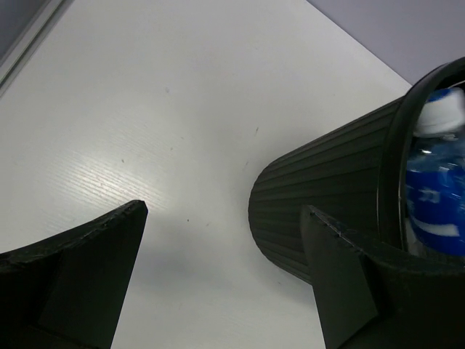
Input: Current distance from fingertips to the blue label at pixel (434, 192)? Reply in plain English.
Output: The blue label at pixel (434, 192) is located 154 mm from the end effector's fingertips.
